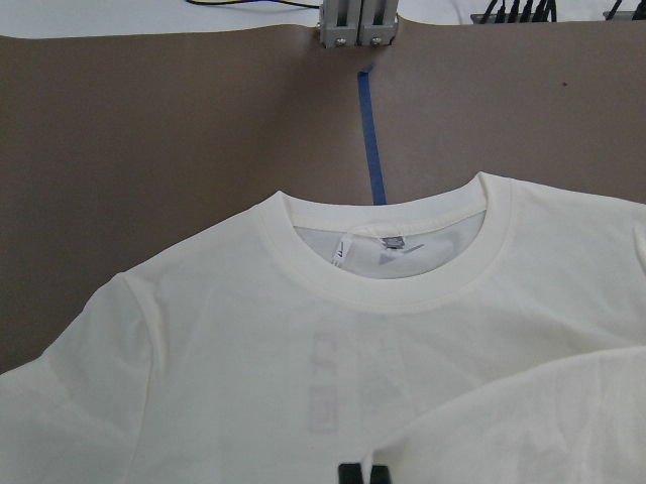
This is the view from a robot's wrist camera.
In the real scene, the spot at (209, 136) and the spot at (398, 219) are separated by 17 cm, point to point.
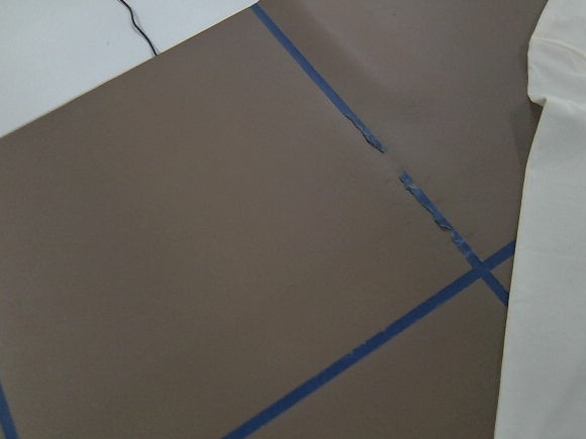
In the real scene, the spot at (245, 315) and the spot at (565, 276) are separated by 26 cm, point to point.
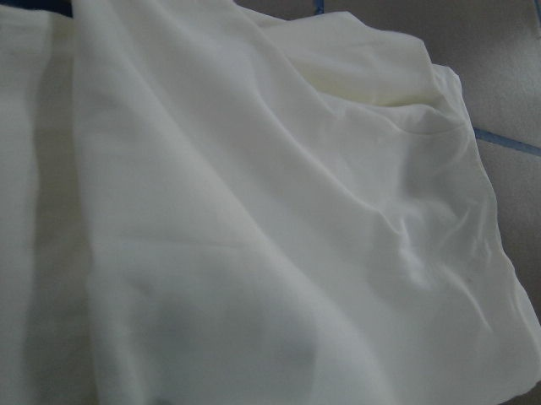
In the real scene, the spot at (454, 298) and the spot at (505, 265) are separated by 7 cm, point to point.
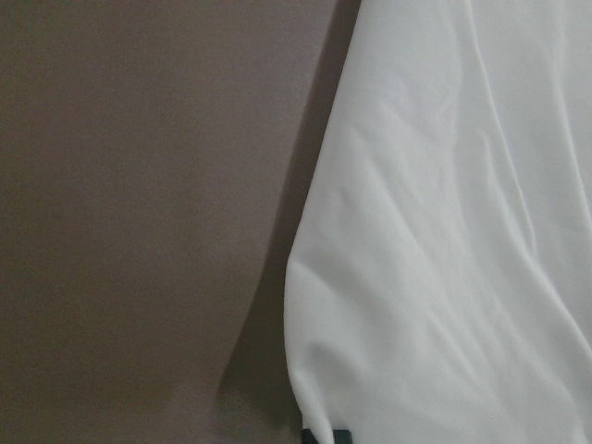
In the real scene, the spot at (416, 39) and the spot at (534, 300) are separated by 14 cm, point to point.
